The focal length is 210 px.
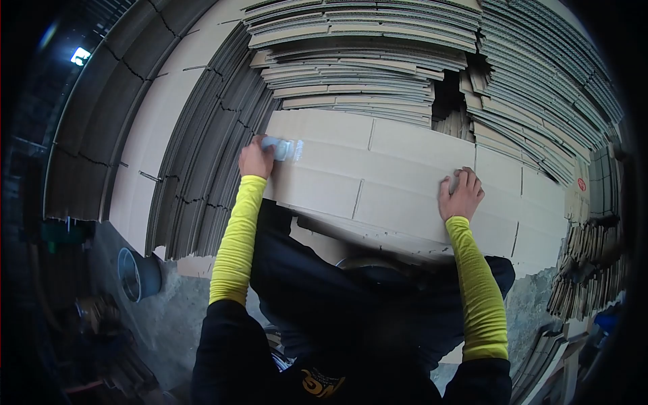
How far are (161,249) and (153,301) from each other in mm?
1533

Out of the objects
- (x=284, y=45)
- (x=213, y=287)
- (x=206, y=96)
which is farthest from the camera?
(x=206, y=96)

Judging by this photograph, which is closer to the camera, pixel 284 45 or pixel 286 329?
pixel 284 45

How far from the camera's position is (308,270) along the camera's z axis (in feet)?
1.49

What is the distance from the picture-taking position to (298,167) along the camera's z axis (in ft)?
1.74

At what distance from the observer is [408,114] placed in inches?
21.99

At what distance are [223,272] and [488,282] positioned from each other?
482 mm

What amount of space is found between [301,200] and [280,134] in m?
0.21

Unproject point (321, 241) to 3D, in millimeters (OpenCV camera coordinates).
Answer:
(8, 159, 930)

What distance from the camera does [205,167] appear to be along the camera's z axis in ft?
1.75

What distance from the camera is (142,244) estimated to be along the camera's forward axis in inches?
13.33

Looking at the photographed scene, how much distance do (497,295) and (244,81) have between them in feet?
2.69

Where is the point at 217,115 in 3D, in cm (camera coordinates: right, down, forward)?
(-29.5, -26.0, 50.2)

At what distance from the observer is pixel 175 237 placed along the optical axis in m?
0.47

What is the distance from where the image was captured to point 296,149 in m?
0.53

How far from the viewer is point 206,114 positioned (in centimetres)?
45.1

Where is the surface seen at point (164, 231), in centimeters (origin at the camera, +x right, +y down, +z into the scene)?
(-39.9, 6.5, 42.3)

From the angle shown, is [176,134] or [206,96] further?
[206,96]

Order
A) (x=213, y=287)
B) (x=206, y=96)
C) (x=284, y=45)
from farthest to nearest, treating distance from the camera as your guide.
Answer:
(x=206, y=96) > (x=284, y=45) > (x=213, y=287)

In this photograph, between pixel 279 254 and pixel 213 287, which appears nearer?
pixel 213 287

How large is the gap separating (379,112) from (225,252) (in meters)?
0.58

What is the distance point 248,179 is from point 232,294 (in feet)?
0.80

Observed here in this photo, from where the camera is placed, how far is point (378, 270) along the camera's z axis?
0.55m
